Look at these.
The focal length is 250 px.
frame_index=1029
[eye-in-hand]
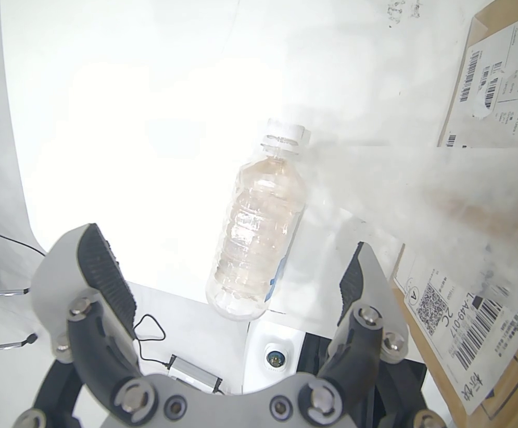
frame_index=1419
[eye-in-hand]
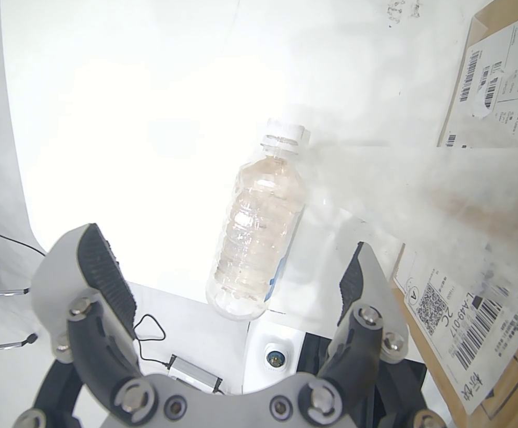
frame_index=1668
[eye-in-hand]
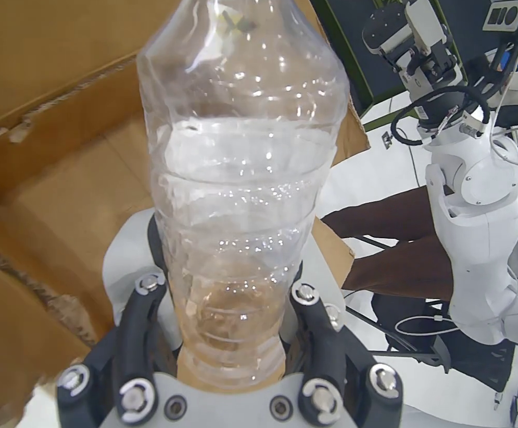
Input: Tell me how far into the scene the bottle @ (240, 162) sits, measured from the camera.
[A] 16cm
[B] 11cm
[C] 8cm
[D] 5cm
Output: C
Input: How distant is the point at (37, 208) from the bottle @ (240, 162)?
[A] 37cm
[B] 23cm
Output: A
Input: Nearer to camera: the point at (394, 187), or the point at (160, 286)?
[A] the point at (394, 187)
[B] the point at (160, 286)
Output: B
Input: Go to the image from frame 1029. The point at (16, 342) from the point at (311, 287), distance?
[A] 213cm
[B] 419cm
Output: A
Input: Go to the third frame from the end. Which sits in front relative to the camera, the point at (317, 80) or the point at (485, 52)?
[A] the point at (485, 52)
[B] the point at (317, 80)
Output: A
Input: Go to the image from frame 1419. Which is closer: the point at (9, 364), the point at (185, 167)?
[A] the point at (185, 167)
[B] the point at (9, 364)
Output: A
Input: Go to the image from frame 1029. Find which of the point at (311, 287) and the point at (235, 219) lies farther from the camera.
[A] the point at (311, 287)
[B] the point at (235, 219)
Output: A
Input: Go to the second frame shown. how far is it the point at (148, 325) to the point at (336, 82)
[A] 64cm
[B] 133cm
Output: B
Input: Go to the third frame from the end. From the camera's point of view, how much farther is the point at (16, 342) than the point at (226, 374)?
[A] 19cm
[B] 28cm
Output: A
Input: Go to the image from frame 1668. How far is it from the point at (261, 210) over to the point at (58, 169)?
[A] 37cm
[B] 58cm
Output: A
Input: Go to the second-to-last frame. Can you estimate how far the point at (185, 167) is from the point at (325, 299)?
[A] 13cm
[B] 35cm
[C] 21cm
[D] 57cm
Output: C
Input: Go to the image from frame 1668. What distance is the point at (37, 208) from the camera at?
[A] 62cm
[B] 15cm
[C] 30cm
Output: C
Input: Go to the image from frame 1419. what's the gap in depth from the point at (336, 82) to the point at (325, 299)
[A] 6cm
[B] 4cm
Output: A
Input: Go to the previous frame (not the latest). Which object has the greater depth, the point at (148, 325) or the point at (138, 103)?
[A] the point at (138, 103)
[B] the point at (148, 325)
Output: B
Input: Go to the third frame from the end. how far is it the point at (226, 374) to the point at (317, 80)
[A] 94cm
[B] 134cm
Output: B
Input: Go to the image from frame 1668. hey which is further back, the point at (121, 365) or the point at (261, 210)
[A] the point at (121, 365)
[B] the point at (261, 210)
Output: B
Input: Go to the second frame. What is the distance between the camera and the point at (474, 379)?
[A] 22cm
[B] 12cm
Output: B
